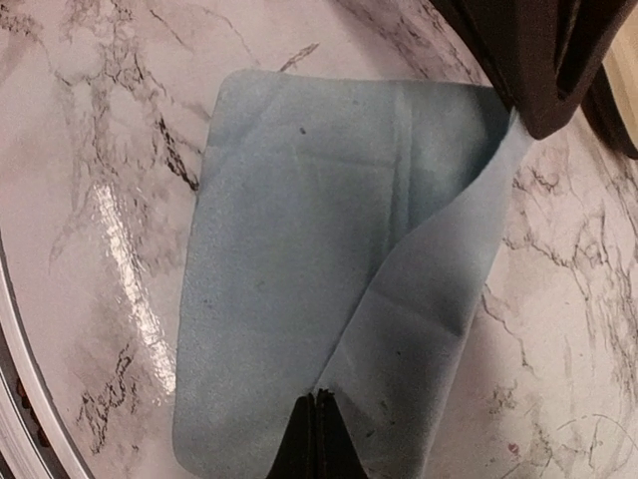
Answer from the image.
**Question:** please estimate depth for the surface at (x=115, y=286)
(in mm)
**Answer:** approximately 93 mm

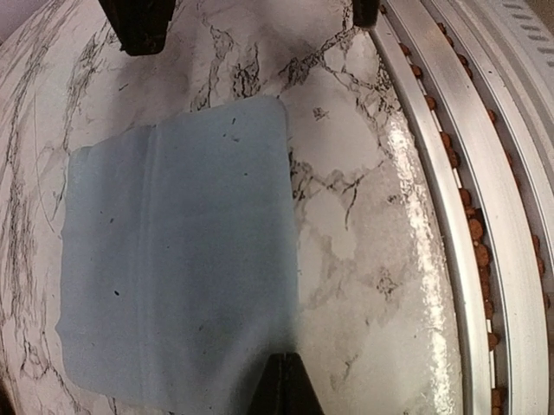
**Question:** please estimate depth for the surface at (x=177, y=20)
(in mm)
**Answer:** approximately 167 mm

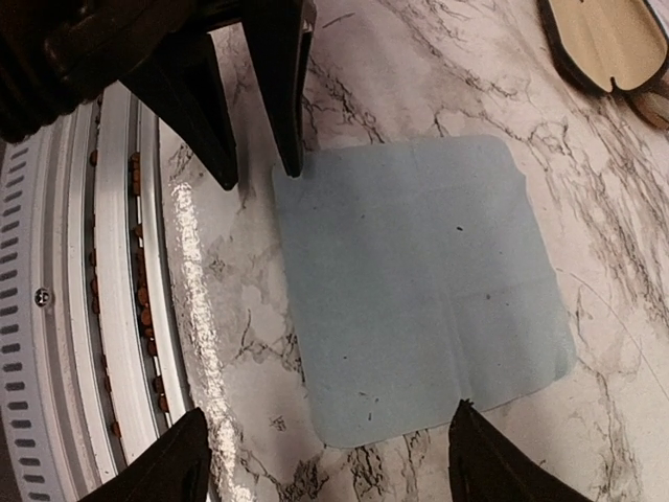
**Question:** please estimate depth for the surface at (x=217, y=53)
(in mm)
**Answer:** approximately 199 mm

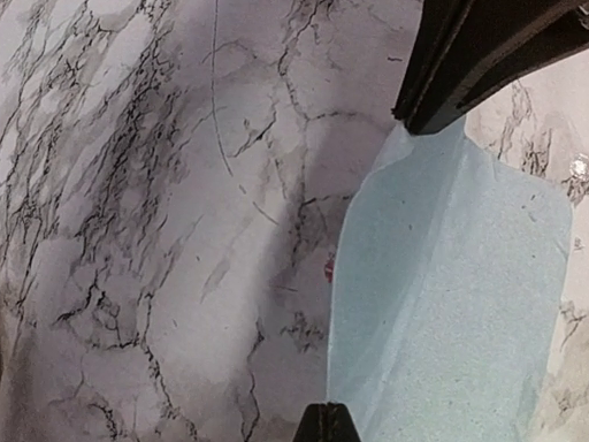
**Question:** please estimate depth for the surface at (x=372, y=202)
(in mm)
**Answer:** approximately 160 mm

